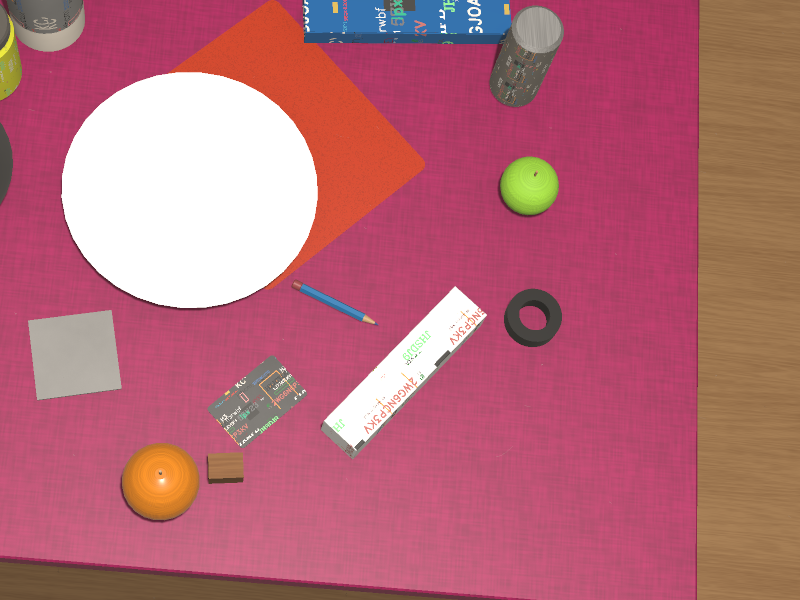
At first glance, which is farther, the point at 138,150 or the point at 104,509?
the point at 138,150

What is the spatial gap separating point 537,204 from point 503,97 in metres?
0.135

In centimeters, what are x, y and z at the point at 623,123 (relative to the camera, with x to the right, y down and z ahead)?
(24.0, -19.0, 176.6)

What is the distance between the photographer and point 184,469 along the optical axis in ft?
5.010

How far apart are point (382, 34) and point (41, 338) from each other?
18.85 inches

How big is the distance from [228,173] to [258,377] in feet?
0.715

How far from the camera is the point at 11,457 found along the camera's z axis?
157.1cm

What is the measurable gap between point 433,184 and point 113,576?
0.864 m

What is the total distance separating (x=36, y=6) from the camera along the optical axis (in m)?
1.616

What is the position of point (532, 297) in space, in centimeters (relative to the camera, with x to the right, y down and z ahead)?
(13.5, -0.3, 166.9)

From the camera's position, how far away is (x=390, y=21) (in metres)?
1.743

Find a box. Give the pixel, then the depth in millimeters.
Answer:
(403, 372), 1607 millimeters

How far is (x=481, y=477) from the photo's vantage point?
1.623 m

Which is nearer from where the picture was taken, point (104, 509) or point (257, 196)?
point (104, 509)

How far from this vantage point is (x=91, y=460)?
158.0cm

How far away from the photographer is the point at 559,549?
1610mm

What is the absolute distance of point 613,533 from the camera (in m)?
1.622
